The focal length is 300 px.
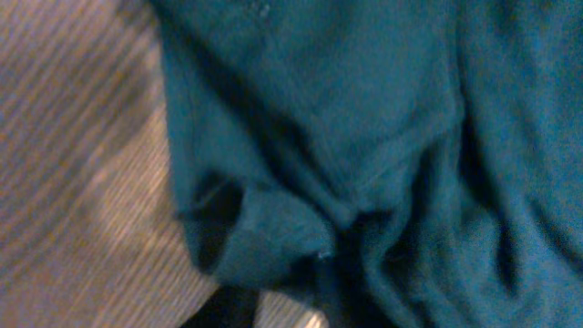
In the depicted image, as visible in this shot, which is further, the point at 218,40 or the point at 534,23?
the point at 534,23

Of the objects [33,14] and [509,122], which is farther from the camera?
[509,122]

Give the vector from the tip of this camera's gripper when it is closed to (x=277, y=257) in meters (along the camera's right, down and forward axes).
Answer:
(-0.004, -0.004, 0.003)

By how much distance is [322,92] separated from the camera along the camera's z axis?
10.4 centimetres

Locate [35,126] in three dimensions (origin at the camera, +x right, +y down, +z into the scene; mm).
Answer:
(-83, -12, 96)

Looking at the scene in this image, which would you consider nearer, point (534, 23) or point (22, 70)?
point (22, 70)

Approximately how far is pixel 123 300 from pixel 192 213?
3.8 cm

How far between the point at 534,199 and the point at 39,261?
7.26 inches

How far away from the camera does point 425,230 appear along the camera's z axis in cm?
10.8

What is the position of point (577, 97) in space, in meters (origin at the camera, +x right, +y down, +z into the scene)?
(0.120, -0.027, 0.123)

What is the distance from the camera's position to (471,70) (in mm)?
117

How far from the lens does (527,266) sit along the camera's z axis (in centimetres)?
11.4

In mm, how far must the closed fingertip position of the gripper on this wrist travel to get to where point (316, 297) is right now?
15

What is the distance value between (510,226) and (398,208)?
4.9 centimetres

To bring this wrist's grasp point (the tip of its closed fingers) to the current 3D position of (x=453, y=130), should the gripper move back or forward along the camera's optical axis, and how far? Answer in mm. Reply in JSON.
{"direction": "forward", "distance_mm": 20}

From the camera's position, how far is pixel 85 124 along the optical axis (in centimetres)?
9.6

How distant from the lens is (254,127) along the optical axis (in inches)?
4.03

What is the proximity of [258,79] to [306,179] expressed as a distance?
0.037 m

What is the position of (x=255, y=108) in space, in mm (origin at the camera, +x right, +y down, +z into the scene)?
(-11, -18, 101)

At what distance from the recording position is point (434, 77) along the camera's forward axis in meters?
0.114

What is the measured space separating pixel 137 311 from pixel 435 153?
121 mm

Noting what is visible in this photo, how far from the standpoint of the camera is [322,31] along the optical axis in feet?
0.338

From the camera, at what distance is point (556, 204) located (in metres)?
0.119

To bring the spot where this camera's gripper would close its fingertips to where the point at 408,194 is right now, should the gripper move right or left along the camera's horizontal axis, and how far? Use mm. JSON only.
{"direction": "right", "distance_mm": 44}

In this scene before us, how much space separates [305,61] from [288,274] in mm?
73
